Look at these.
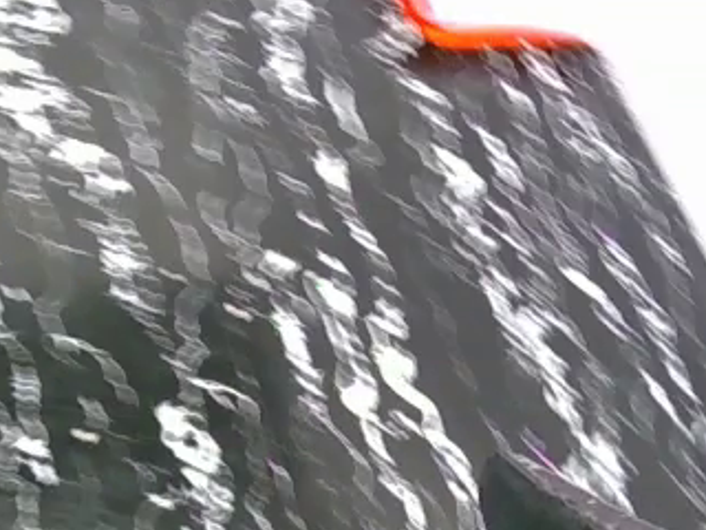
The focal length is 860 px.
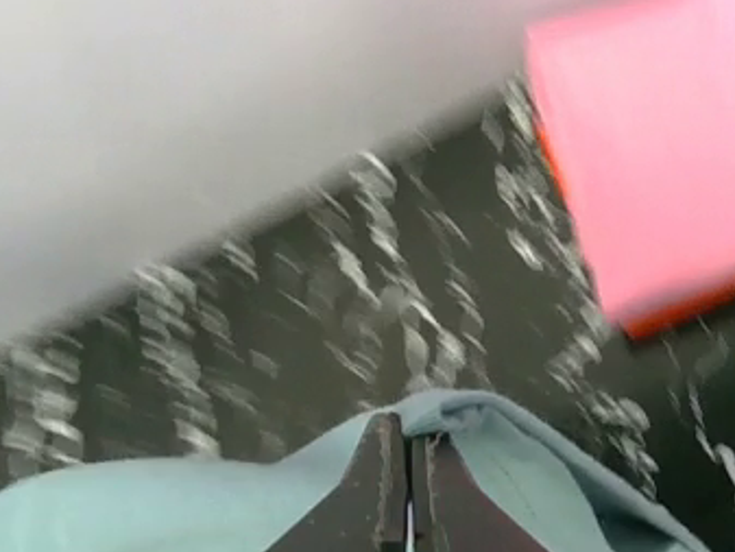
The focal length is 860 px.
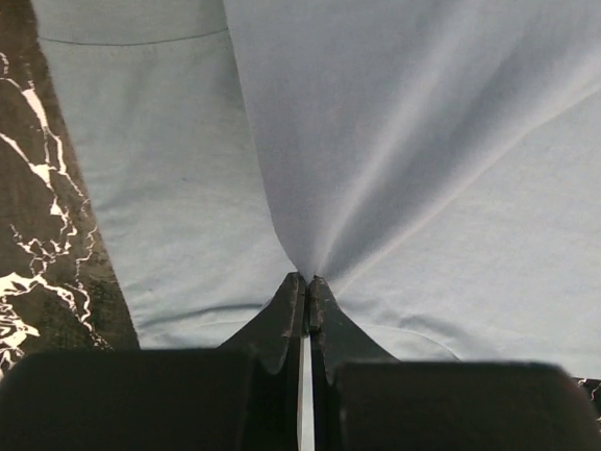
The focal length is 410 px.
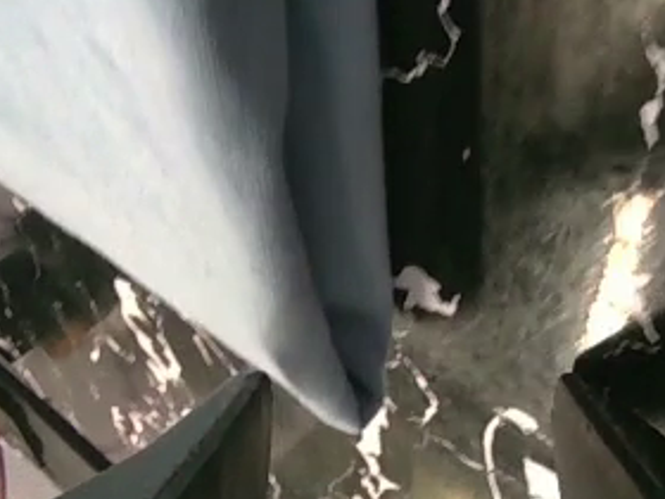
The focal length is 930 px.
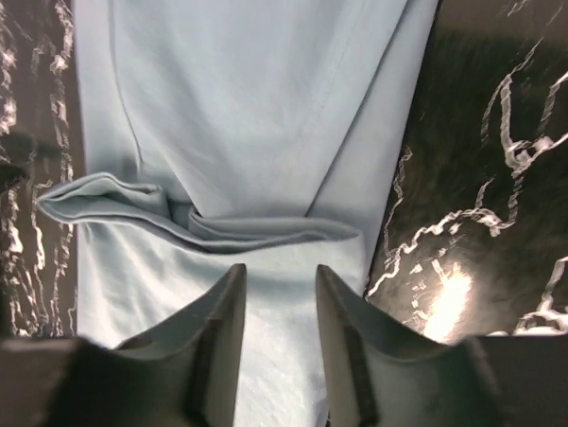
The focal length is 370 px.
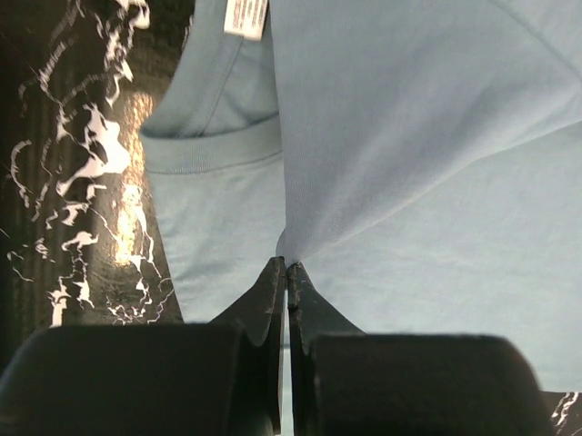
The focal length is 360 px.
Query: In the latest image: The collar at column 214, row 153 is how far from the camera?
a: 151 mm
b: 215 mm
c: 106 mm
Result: b
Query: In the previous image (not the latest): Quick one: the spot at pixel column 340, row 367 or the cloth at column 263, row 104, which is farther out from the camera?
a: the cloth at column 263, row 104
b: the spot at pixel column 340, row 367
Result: a
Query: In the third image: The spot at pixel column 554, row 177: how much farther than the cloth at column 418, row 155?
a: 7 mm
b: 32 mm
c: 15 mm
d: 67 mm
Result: b
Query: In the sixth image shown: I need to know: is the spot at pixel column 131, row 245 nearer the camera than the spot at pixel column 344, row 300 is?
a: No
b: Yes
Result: b
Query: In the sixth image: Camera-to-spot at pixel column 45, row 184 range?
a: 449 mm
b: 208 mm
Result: b
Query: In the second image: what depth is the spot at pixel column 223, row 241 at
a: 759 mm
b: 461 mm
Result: a
